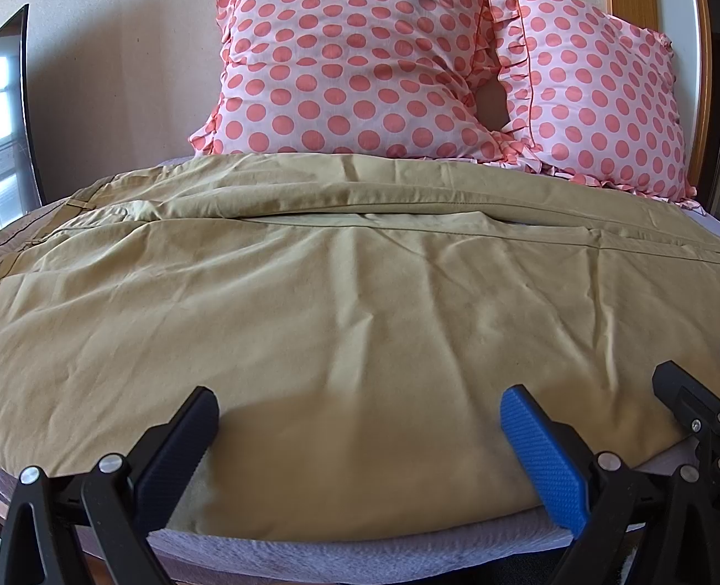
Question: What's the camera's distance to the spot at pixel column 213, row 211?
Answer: Relative to the camera, the spot at pixel column 213, row 211 sits at a depth of 24.0 centimeters.

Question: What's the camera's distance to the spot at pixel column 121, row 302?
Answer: Relative to the camera, the spot at pixel column 121, row 302 sits at a depth of 16.0 centimeters.

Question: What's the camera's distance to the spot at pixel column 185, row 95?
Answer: Relative to the camera, the spot at pixel column 185, row 95 sits at a depth of 53.8 centimeters.

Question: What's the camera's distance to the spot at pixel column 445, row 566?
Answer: Relative to the camera, the spot at pixel column 445, row 566 sits at a depth of 7.8 centimeters.

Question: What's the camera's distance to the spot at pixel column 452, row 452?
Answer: Relative to the camera, the spot at pixel column 452, row 452 sits at a depth of 9.9 centimeters.

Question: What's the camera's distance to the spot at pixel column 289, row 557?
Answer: Relative to the camera, the spot at pixel column 289, row 557 sits at a depth of 7.6 centimeters.

